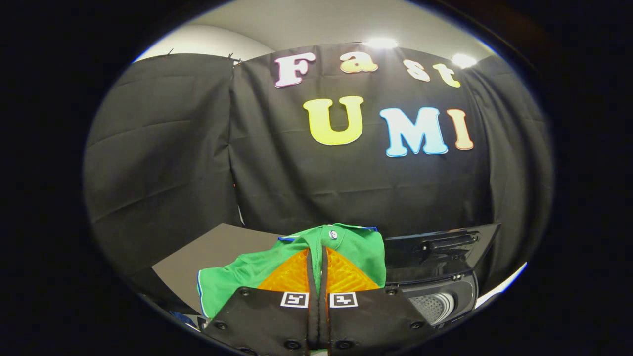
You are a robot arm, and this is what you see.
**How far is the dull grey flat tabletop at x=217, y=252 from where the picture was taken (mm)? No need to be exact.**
278 millimeters

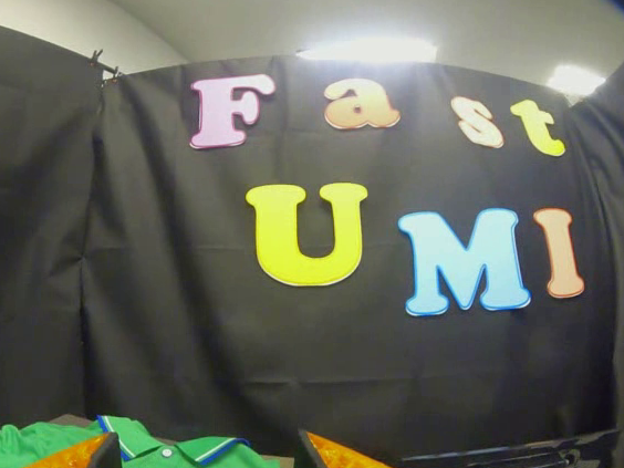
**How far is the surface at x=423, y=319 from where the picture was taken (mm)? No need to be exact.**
896 millimeters

